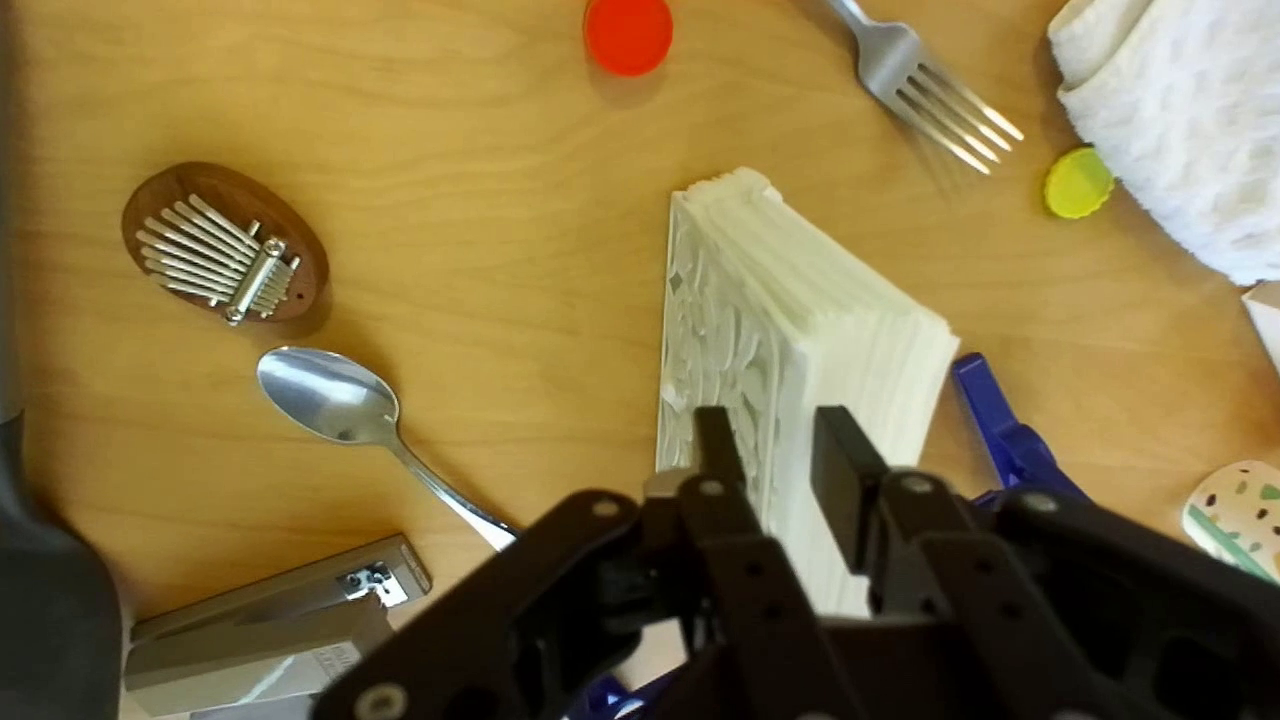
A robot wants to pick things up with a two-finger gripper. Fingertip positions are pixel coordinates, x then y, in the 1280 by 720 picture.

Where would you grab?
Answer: [[280, 441], [415, 344]]

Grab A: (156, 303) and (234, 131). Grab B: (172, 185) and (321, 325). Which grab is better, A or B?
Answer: A

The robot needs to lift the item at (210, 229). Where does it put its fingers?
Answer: [[205, 316], [272, 162]]

